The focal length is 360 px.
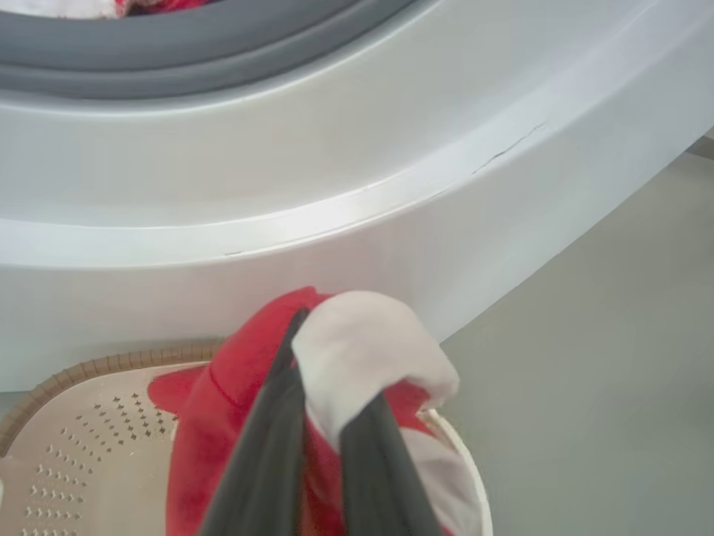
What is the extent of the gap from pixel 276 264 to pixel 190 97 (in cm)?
10.2

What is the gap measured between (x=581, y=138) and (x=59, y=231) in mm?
270

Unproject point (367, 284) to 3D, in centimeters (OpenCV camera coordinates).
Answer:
(0.7, 1.2, 25.8)

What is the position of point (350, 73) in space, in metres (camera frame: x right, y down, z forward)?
(-0.003, -0.079, 0.151)

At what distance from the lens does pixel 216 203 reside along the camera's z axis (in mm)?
187

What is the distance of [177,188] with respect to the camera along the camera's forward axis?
0.570ft

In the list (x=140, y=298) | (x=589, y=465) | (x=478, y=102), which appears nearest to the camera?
(x=478, y=102)

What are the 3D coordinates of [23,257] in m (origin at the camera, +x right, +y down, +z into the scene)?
(-0.172, -0.006, 0.168)

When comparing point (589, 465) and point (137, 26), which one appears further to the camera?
point (589, 465)

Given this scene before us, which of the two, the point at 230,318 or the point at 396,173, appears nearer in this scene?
the point at 396,173

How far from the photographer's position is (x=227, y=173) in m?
0.175

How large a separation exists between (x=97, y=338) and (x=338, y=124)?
0.226 metres

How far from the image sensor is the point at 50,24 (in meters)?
0.114

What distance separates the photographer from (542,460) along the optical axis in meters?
0.468

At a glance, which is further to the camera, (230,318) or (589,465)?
(589,465)

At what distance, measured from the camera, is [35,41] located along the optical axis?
0.379ft

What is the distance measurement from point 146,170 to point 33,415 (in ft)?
0.647

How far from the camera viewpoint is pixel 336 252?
8.72 inches

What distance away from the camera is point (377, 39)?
0.143 meters

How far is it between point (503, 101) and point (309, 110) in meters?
0.083

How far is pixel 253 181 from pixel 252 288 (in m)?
0.080

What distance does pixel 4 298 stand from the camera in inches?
7.19

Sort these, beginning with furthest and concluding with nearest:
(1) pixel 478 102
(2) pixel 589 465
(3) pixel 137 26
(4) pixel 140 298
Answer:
1. (2) pixel 589 465
2. (4) pixel 140 298
3. (1) pixel 478 102
4. (3) pixel 137 26
